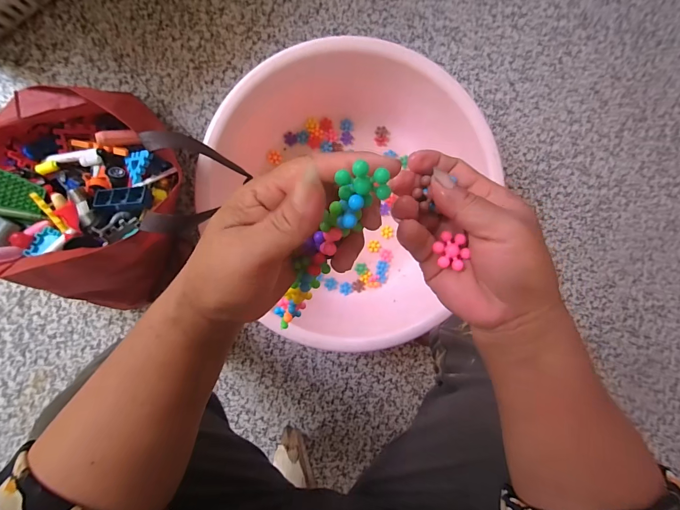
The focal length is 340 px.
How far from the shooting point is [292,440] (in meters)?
0.652

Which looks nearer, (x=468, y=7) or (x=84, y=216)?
(x=84, y=216)

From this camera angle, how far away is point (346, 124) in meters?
0.687

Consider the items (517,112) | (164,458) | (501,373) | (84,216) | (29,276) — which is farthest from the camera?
(517,112)

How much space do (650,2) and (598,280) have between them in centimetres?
65.2

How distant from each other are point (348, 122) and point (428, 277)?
0.531m

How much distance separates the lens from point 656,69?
31.24 inches

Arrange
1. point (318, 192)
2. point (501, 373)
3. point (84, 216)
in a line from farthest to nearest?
point (84, 216)
point (501, 373)
point (318, 192)

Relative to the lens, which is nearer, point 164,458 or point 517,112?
point 164,458

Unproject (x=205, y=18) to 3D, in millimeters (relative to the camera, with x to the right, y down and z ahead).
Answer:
(-263, -464, 666)

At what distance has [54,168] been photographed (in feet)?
1.512

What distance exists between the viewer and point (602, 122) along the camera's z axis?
0.780 metres

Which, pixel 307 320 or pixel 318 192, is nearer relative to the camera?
pixel 318 192

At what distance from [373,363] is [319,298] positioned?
7.40 inches

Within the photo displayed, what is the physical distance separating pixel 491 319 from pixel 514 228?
0.060 m

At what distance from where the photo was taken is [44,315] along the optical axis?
668mm

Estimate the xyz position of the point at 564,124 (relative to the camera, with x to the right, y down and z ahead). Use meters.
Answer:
(0.507, -0.296, 0.769)

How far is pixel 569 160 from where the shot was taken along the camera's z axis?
2.527ft

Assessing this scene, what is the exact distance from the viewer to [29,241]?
47.1 cm

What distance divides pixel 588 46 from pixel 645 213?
409mm

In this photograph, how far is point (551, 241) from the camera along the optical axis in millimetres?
755

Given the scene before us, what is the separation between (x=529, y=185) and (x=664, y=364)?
558 mm

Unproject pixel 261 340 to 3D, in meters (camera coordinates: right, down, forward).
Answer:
(-0.164, 0.179, 0.710)
